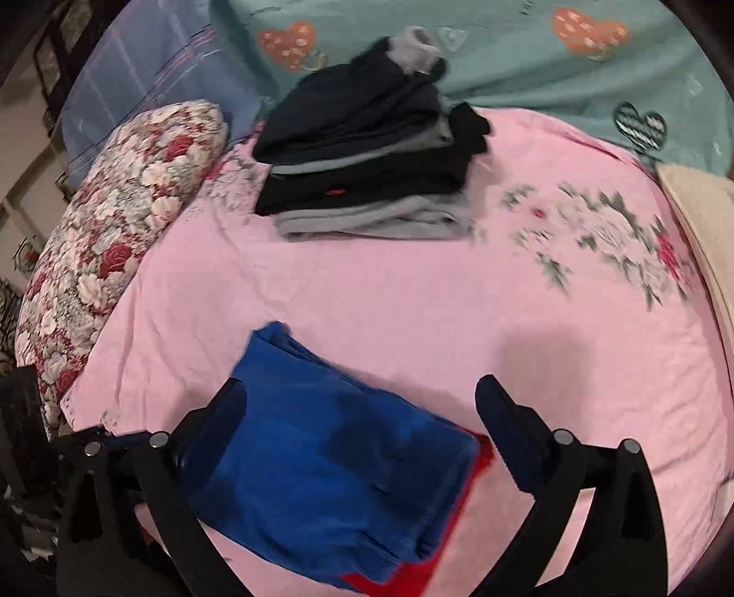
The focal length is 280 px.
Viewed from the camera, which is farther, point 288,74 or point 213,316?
point 288,74

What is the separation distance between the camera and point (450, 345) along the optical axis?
0.824 ft

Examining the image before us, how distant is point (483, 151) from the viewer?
266 millimetres

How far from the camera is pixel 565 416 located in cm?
18.6

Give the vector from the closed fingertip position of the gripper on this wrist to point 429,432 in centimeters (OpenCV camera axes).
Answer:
(4.2, 4.9, 3.5)

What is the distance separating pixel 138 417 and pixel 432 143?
0.48 m

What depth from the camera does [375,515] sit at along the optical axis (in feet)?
0.45

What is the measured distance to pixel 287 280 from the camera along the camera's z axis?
335mm

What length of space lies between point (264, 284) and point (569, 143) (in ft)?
1.82

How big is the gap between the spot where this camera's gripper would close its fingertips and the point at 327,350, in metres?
0.15

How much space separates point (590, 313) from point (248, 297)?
0.40m

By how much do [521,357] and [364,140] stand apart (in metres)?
0.26

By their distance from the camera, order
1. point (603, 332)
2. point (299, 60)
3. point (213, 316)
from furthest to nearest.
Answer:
point (299, 60) → point (213, 316) → point (603, 332)

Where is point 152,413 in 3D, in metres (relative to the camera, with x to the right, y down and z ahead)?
(-0.266, 0.144, 0.260)

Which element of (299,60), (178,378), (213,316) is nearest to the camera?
(178,378)

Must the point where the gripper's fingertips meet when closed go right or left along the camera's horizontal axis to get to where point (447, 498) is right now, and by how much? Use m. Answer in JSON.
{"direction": "right", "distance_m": 0.051}

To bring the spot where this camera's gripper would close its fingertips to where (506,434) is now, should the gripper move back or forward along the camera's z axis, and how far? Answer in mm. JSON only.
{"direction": "back", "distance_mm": 51}

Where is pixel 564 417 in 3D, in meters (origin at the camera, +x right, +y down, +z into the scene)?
(0.177, 0.104, 0.186)

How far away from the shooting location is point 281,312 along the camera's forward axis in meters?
0.31

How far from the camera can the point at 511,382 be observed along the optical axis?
0.22 metres

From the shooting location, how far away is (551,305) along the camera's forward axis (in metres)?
0.25

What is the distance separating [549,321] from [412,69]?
0.28 m

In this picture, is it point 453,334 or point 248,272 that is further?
point 248,272

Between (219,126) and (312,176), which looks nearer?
(312,176)

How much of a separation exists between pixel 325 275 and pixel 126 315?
39.3 cm

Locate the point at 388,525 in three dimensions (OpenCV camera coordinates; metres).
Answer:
(0.016, 0.139, 0.132)

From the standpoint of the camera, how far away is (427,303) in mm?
280
